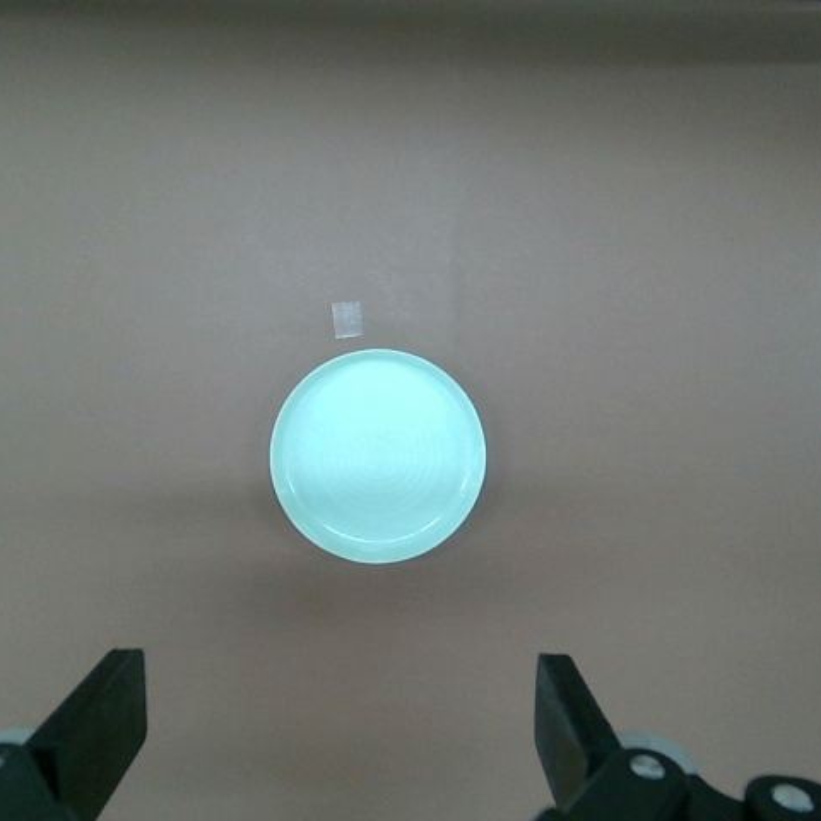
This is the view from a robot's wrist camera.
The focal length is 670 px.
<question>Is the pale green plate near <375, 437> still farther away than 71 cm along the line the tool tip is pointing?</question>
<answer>no</answer>
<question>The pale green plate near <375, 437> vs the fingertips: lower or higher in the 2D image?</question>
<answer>higher</answer>
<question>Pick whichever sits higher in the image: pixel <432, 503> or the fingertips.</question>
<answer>pixel <432, 503></answer>
